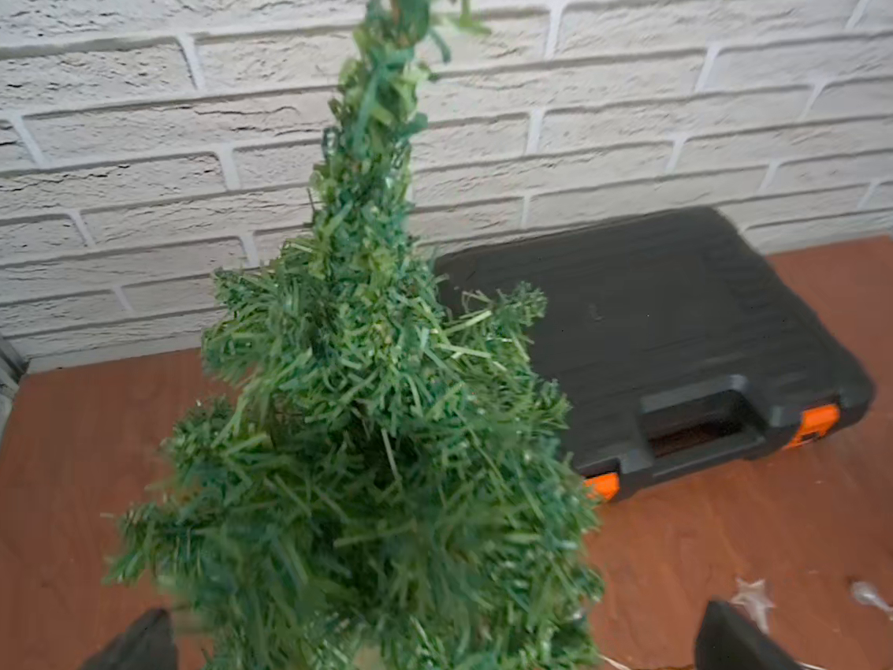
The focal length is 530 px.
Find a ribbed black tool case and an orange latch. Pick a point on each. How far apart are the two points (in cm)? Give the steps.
Ribbed black tool case: pixel (697, 365), depth ≈ 48.8 cm
Orange latch: pixel (818, 420), depth ≈ 47.3 cm
Gap across the image ≈ 11.0 cm
Depth gap = 48.8 - 47.3 = 1.5 cm
Total distance = √(gap across the image² + depth gap²) = √(11.0² + 1.5²) = 11.1 cm
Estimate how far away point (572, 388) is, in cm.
47.5
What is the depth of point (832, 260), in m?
0.685
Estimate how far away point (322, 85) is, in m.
0.465
